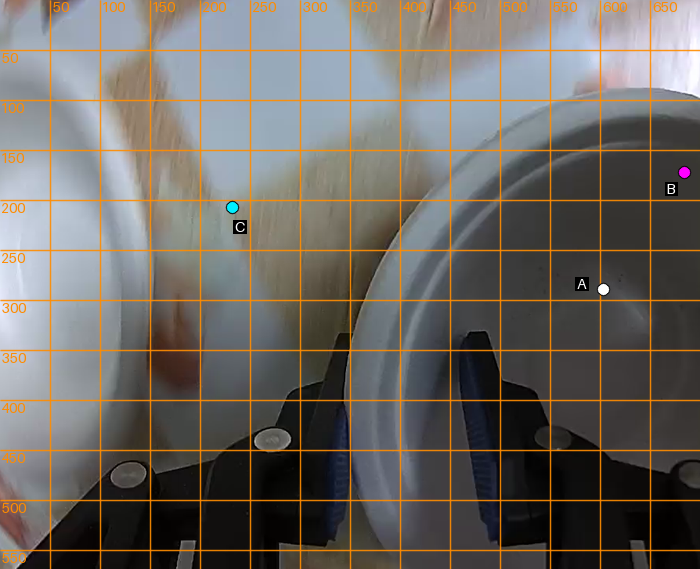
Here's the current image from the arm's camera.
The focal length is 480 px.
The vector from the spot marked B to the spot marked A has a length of 0.042 meters.
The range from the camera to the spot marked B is 0.093 meters.
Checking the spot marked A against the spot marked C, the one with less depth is the spot marked A.
